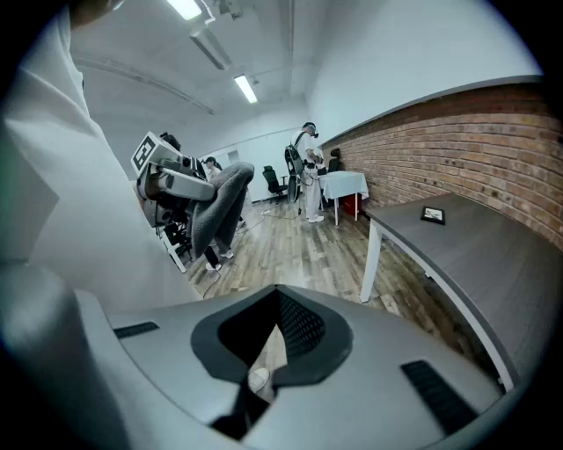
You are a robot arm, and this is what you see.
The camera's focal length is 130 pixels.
Operator: How far off is the spot at (278,219) from whoever took this picture in feet?
Robot: 9.9
Operator: how far between the spot at (182,237) and the spot at (278,219)
Use feet.
Robot: 7.0
Operator: how far away is the spot at (257,218) from the camera in this shot
Use feet.
Robot: 11.1
Operator: From where this photo was taken, how far away is the spot at (368,133) in feet?
Robot: 4.7
Operator: Work out how far the spot at (294,189) is from the camera's viewpoint. Use feet.
Robot: 6.5
Operator: Who's closer to the camera, the spot at (335,108) or the spot at (337,288)?
Robot: spot at (337,288)
Operator: What depth does the camera see the spot at (182,237) at in feet?
Robot: 7.9
